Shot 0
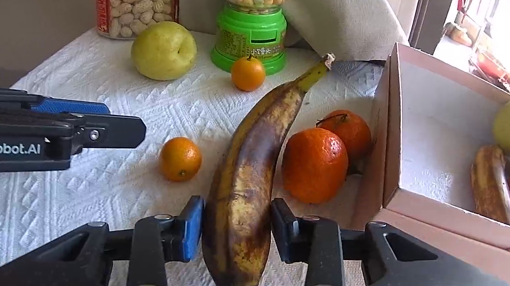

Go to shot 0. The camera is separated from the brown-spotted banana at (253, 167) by 142 millimeters.
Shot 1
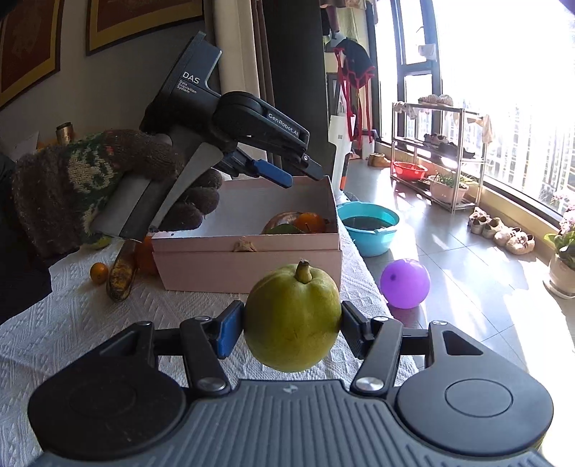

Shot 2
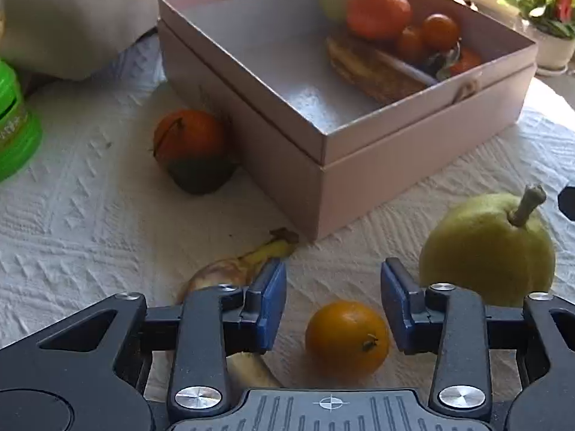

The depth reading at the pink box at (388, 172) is 231 millimeters.
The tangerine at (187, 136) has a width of 43 millimeters.
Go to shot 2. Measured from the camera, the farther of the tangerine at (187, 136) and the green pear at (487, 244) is the tangerine.
